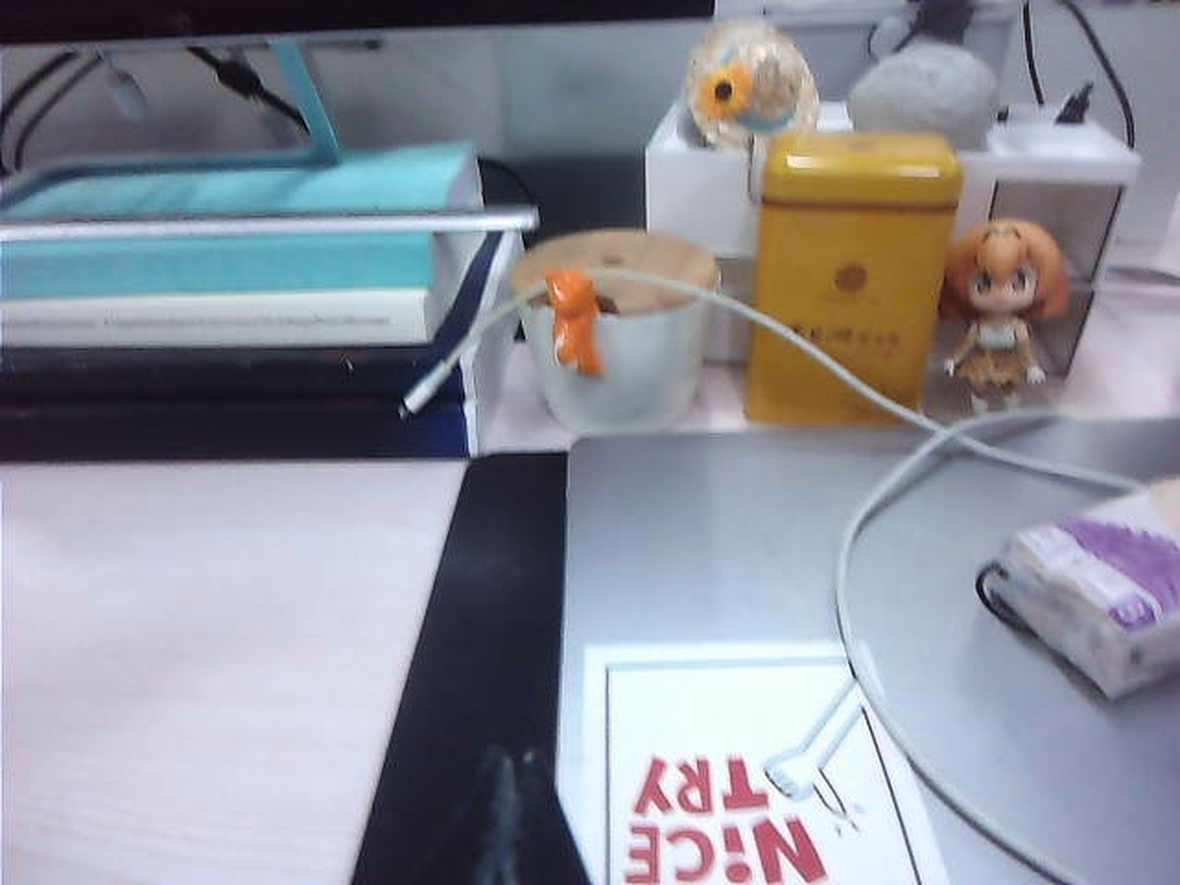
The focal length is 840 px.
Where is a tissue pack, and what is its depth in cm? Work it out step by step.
Location: (1103, 590)
Endpoints: (1072, 517), (1136, 690)
Size in the image = √((1136 - 1072)² + (690 - 517)²) = 184 px
Real size ≈ 5.5 cm
Depth = focal length · real size / size in the image = 840 · 5.5 / 184 = 25.1 cm
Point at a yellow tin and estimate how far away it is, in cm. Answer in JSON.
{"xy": [852, 275], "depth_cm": 38.5}
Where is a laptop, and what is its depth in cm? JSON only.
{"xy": [830, 554], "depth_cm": 31.3}
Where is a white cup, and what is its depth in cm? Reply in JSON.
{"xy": [609, 362], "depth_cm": 39.1}
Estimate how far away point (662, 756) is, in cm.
24.0
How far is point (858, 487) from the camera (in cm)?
34.8
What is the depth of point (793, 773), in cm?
23.4
